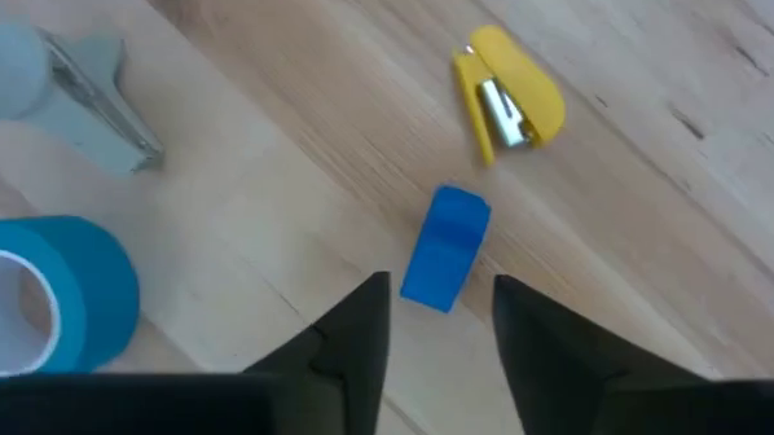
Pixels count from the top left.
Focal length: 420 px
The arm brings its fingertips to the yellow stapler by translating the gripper two centimetres to the right, four centimetres up and three centimetres forward.
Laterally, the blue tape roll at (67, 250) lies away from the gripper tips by twelve centimetres to the left.
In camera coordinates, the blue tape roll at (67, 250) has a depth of fourteen centimetres.
